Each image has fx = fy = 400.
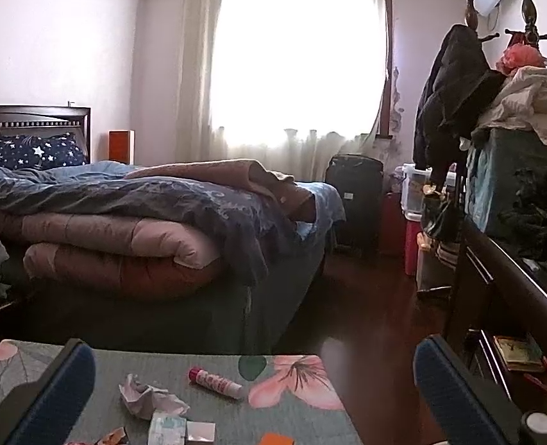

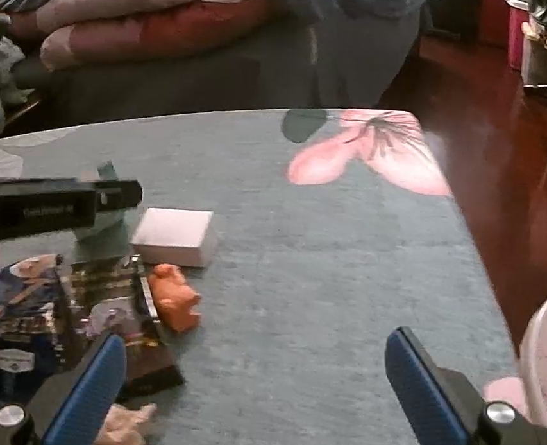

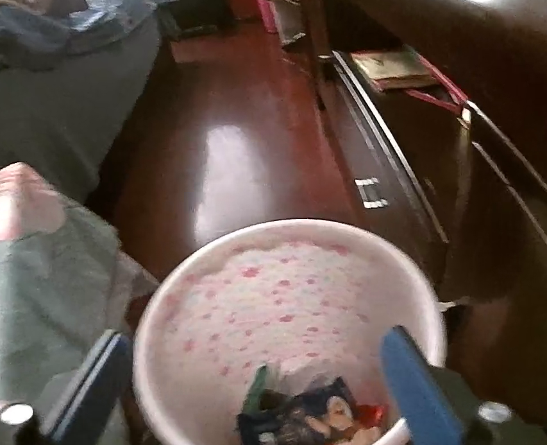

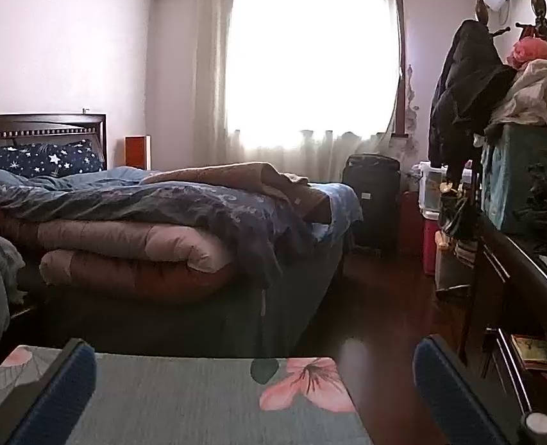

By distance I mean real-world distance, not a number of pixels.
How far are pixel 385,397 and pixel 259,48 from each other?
about 2.99 m
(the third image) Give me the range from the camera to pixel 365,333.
about 0.39 m
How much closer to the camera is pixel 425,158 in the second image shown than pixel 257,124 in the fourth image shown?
3.09 m
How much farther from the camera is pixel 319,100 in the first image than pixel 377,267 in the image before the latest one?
2.90 m
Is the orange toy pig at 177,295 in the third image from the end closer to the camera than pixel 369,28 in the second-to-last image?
yep
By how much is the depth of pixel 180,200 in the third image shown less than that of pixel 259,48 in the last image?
2.11 m
